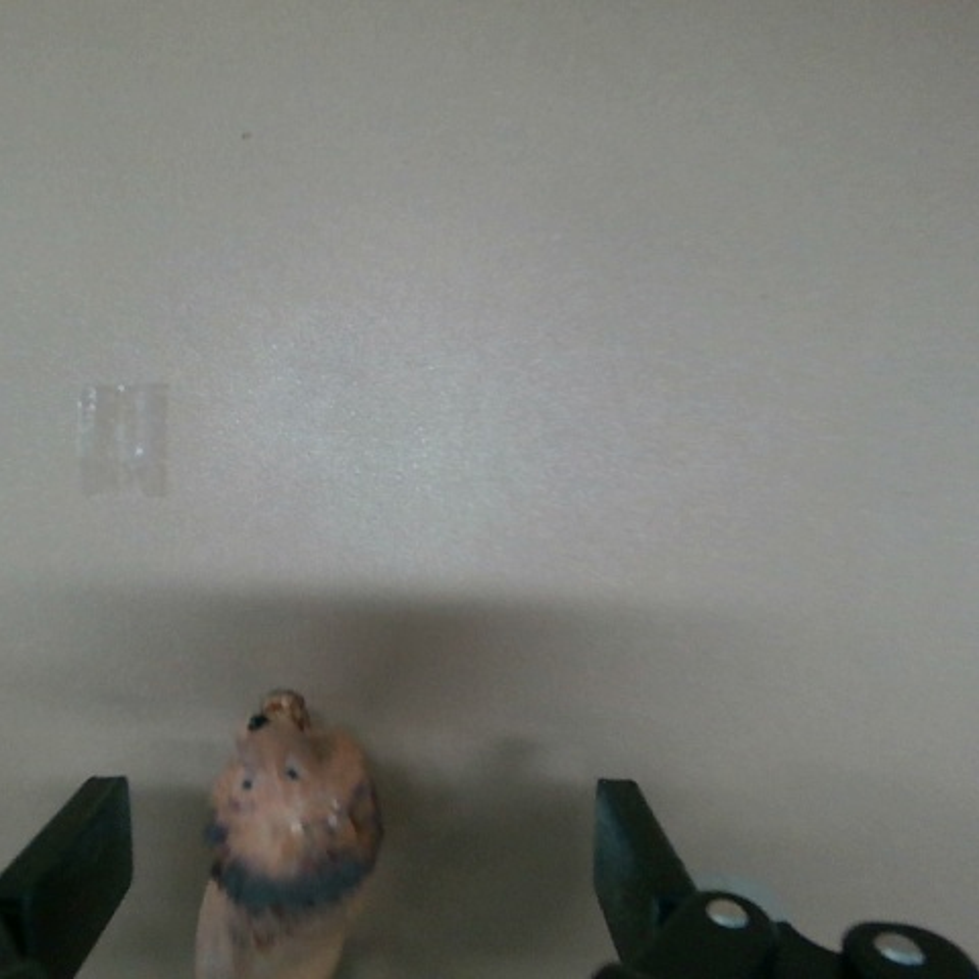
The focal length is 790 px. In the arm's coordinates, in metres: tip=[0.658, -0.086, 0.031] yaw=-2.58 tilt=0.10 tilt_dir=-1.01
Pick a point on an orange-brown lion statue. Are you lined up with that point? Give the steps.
Orange-brown lion statue: at (288, 835)
Going straight down, the gripper lands at: (364, 797)
Offset right in the picture ≈ -0.011 m
Offset up in the picture ≈ 0.006 m (measured parallel to the ground, though from here the point appears below the landing spot)
Picture right, in the arm's axes = (cos(yaw), sin(yaw)) = (cos(-2.58), sin(-2.58)) = (-0.846, -0.533)
Picture up, in the arm's axes = (-sin(yaw), cos(yaw)) = (0.533, -0.846)
Move = offset right · picture right + offset up · picture up = -0.011 · (-0.846, -0.533) + 0.006 · (0.533, -0.846) = (0.013, 0.001) m
New position = tip + move = (0.658, -0.086) + (0.013, 0.001) = (0.671, -0.085) m
Length of the move = √(0.013² + 0.001²) = 0.013 m
Lined up (within 0.02 m)? 0.013 < 0.02, so yes
